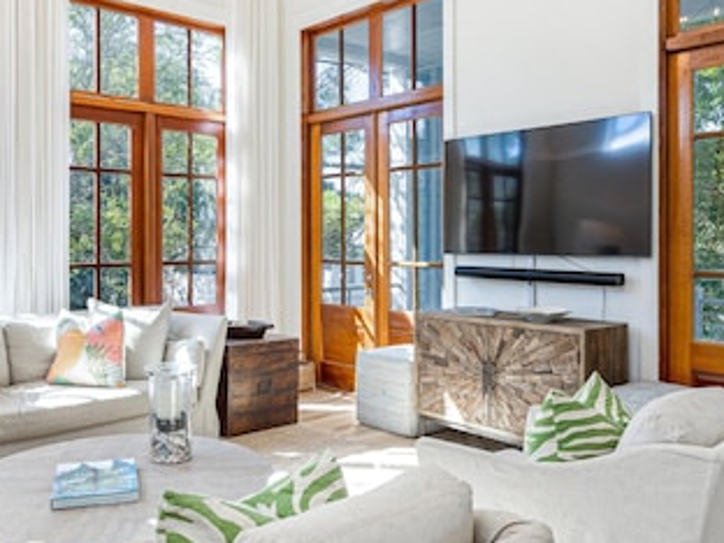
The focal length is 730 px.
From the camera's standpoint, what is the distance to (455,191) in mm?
4887

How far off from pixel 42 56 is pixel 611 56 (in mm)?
3581

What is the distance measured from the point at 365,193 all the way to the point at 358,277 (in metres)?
0.67

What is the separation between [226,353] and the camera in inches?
182

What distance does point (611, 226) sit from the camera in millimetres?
4130

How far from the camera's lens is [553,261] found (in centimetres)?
450

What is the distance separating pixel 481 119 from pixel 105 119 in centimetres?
272

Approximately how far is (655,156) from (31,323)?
144 inches

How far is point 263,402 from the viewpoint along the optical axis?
4.79 meters

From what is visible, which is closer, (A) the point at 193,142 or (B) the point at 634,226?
(B) the point at 634,226

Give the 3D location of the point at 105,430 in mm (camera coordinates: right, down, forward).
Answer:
(-1394, 857, 3902)

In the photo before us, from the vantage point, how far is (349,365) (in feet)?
19.6

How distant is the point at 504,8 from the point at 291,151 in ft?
7.51

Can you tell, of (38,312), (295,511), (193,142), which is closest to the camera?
(295,511)

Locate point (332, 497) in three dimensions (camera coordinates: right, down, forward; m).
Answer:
(-0.06, 0.44, 1.44)

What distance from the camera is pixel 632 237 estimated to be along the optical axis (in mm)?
4059

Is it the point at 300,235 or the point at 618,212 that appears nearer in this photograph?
the point at 618,212

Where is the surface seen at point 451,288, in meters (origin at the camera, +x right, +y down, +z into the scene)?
(0.59, 0.11, 5.07)

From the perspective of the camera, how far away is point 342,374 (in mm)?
6026

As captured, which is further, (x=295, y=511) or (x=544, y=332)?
(x=544, y=332)

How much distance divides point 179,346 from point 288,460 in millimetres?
940

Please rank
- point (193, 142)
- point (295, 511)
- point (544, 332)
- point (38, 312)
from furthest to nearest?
point (193, 142) → point (38, 312) → point (544, 332) → point (295, 511)

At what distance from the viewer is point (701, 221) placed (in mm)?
3938
